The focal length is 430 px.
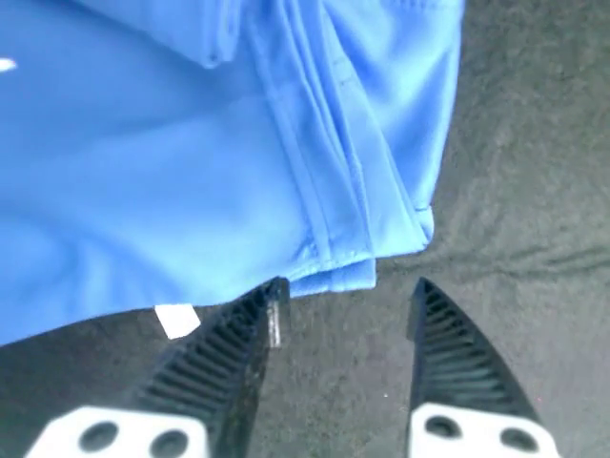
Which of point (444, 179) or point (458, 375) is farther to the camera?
point (444, 179)

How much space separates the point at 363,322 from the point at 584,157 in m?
0.105

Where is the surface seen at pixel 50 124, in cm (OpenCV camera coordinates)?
(-9.0, -3.5, 14.6)

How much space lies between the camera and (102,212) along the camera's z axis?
0.503ft

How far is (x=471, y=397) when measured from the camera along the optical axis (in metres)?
0.084

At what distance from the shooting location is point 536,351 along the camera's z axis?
187 millimetres

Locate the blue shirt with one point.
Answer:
[237, 143]

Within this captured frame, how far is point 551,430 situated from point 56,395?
0.760 ft

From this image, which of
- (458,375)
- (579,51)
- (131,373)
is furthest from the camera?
(131,373)

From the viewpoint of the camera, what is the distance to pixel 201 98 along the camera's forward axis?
14.8 centimetres

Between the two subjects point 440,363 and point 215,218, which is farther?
point 215,218

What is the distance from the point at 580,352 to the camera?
187mm

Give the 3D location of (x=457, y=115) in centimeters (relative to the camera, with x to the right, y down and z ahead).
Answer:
(5.1, -4.0, 15.4)

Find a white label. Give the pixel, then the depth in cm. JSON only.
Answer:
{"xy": [176, 319], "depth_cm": 17.8}

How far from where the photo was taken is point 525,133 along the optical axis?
0.510 feet

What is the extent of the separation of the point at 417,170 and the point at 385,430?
127 mm

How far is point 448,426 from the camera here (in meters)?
0.077

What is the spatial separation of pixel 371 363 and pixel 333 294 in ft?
0.126

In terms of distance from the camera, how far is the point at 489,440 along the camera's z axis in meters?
0.073
